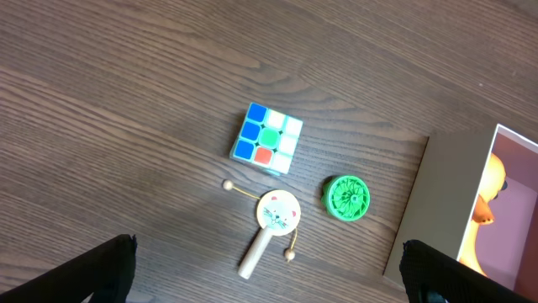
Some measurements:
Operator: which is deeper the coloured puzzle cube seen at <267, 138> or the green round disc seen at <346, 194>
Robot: green round disc
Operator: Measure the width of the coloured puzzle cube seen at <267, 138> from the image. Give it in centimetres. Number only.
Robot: 5.5
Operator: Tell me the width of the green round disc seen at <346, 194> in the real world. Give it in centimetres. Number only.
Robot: 5.5
